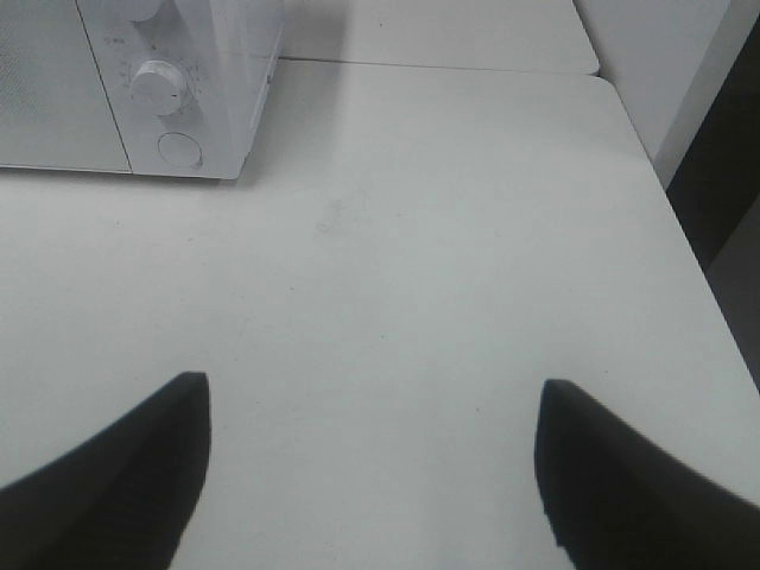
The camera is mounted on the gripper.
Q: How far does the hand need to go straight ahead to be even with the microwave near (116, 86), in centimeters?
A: 38.2 cm
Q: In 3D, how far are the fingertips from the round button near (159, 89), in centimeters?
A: 39.6 cm
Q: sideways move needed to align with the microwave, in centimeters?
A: 19.5 cm to the left
